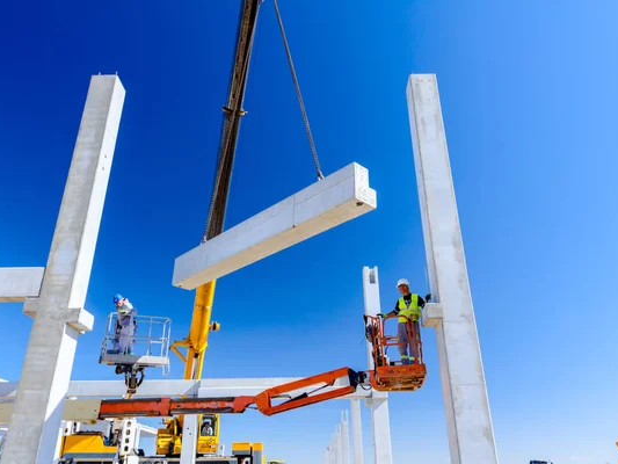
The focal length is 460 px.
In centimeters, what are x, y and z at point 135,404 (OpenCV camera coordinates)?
(-340, 337, 900)

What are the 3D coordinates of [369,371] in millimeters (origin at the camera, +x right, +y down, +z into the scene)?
(1112, 2568, 8502)

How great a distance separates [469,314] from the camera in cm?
678

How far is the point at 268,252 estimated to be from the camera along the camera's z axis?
848cm

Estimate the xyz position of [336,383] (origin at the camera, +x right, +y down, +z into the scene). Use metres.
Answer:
(0.65, 3.50, 10.69)

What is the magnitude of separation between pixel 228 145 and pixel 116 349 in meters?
7.10

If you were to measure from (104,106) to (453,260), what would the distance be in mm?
6477

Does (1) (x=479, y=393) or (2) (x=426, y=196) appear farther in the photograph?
(2) (x=426, y=196)

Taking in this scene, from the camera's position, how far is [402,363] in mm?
8163

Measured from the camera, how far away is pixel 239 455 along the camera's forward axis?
1474cm

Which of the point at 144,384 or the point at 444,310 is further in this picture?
the point at 144,384

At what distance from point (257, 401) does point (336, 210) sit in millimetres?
4636

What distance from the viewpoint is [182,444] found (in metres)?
13.9

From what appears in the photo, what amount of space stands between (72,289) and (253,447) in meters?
10.2

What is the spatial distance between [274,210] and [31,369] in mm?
4394

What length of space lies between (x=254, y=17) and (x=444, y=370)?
391 inches

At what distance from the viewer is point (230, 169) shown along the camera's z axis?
48.3 ft

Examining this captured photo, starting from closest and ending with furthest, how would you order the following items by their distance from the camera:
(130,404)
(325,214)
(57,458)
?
(325,214), (130,404), (57,458)

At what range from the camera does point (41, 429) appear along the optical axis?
634cm

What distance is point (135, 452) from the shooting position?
987 centimetres

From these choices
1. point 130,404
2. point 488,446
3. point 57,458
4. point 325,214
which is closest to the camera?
point 488,446

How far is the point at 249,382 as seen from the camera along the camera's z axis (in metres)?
14.5

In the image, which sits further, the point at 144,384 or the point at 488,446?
the point at 144,384
